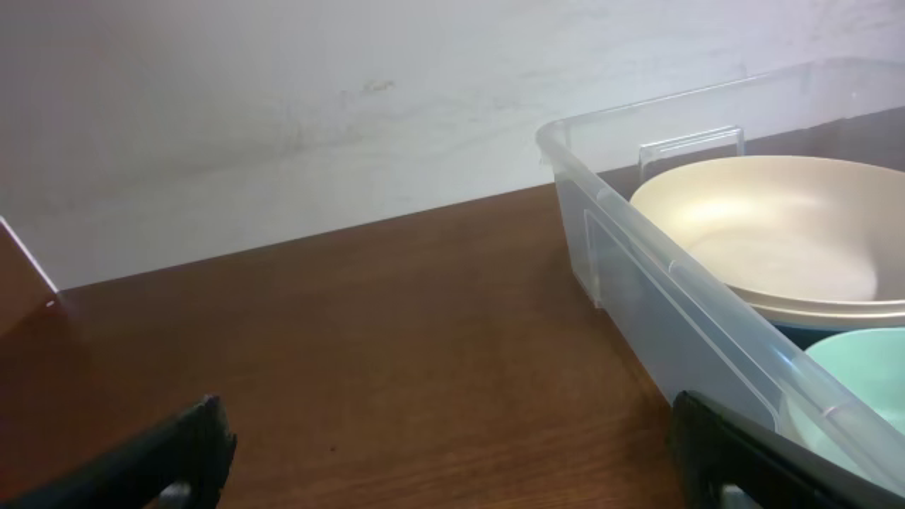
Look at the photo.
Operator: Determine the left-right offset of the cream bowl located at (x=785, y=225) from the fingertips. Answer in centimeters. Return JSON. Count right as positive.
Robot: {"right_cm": 27.3}
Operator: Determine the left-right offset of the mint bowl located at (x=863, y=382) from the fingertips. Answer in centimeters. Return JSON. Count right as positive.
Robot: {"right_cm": 19.8}
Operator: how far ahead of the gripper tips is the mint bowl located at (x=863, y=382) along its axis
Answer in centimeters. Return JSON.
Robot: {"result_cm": 9.9}
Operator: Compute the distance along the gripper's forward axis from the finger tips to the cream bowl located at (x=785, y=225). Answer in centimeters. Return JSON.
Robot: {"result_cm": 27.7}
